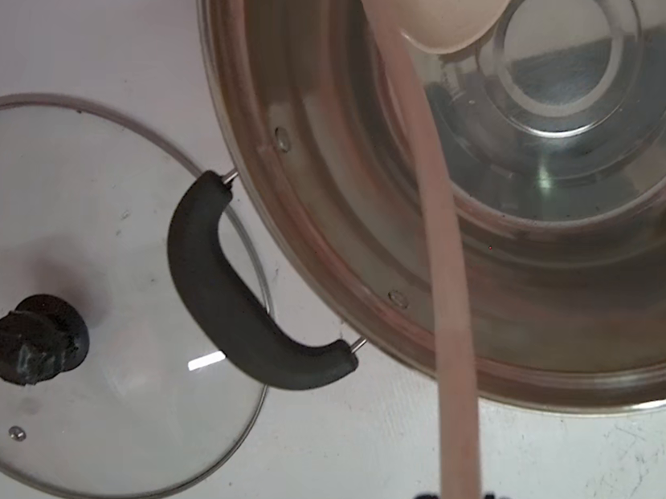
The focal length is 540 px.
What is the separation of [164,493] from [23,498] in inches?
4.06

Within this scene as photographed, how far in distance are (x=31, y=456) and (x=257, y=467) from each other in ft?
0.498

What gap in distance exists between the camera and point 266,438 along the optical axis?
384 mm

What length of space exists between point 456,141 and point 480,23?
71 millimetres

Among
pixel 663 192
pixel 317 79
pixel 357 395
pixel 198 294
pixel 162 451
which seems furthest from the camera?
pixel 162 451

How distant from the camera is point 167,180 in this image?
0.346 meters

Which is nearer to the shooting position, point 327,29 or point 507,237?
point 327,29

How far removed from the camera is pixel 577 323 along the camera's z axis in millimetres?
225

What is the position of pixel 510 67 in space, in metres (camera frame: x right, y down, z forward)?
(0.097, -0.094, 0.278)

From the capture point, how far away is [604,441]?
12.53 inches

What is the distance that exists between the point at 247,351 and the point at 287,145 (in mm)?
73

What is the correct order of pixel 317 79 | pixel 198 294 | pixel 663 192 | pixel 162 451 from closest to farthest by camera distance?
pixel 198 294
pixel 317 79
pixel 663 192
pixel 162 451

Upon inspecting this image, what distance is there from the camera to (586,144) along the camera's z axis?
0.910 feet

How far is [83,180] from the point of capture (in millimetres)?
362

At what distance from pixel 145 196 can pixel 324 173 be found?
6.28 inches

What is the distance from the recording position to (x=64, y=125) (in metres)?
0.356

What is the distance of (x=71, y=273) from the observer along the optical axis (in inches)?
15.03

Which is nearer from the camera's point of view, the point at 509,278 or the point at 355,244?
the point at 355,244

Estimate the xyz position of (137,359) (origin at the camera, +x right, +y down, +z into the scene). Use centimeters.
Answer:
(-11.6, 6.4, 38.7)

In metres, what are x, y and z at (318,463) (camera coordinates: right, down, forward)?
(-0.005, 0.133, 0.379)

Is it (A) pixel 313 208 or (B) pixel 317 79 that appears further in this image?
(B) pixel 317 79

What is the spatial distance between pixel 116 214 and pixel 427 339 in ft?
0.747

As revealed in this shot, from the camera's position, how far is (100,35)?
0.336 meters
